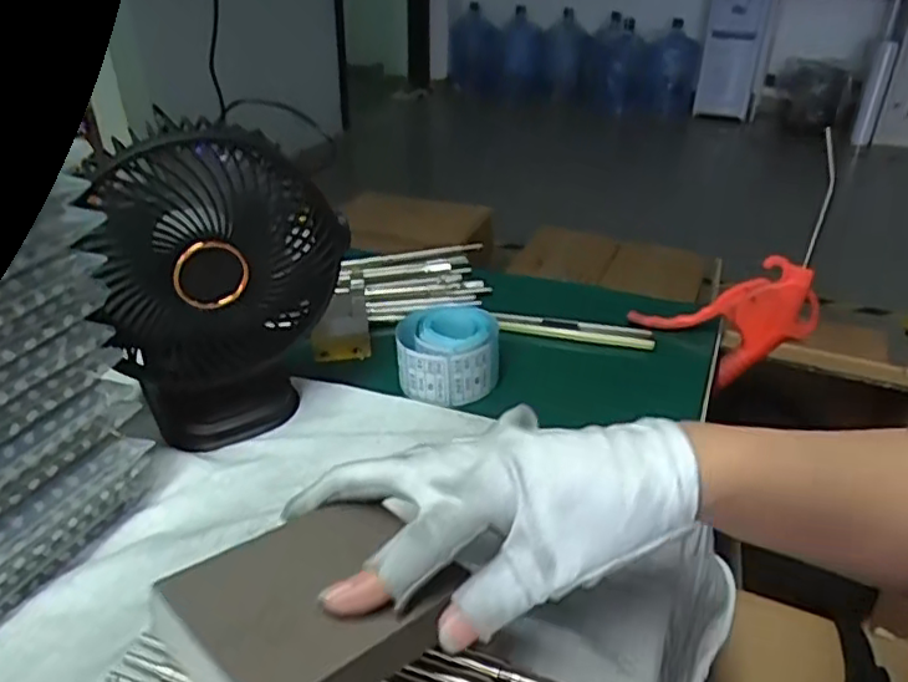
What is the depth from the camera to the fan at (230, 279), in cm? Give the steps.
Edges: (201, 118), (201, 452)
Physical span across the line of sight: about 20.0 cm
Apparent span = 452 - 118 = 334 px
Focal length: about 720 px
Depth = focal length * physical span / apparent span = 720 * 20.0 / 334 = 43.1 cm
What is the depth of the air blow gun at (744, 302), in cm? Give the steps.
Edges: (629, 322), (832, 132)
Physical span across the line of sight: about 20.1 cm
Apparent span = sqrt((832 - 629)^2 + (322 - 132)^2) = 278 px
Depth = focal length * physical span / apparent span = 720 * 20.1 / 278 = 52.1 cm
